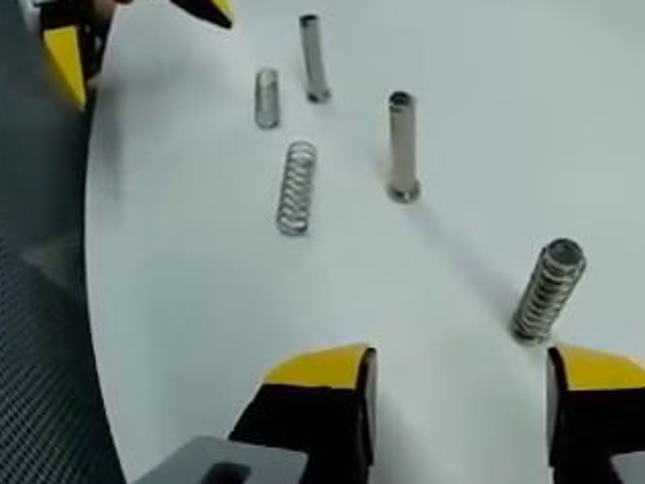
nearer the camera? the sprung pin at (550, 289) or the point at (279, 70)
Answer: sprung pin at (550, 289)
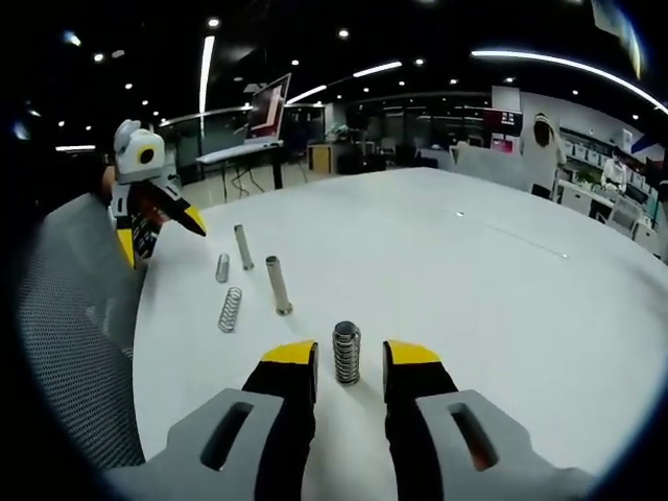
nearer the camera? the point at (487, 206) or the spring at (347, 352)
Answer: spring at (347, 352)
